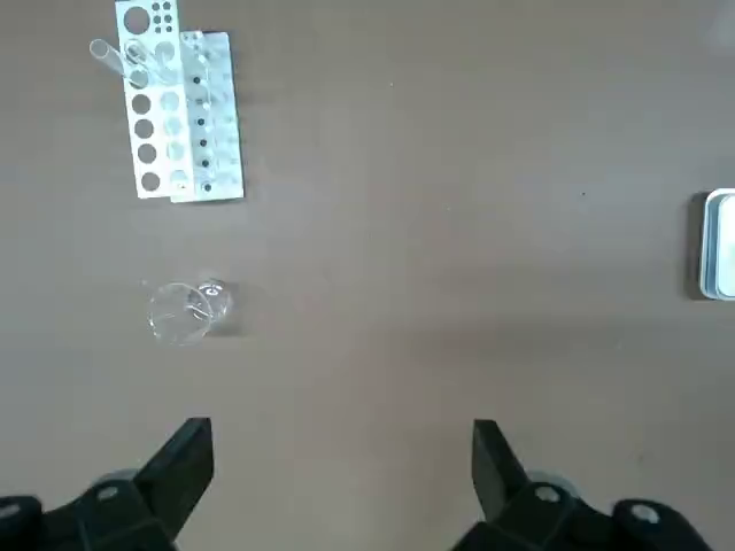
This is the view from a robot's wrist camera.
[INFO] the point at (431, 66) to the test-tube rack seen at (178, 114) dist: 13.0 inches
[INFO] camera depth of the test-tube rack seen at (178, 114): 20.3 inches
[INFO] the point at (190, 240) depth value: 24.7 inches
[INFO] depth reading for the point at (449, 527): 26.2 inches
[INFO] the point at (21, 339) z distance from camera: 25.5 inches
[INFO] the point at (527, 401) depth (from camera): 25.3 inches
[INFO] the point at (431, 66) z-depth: 23.5 inches
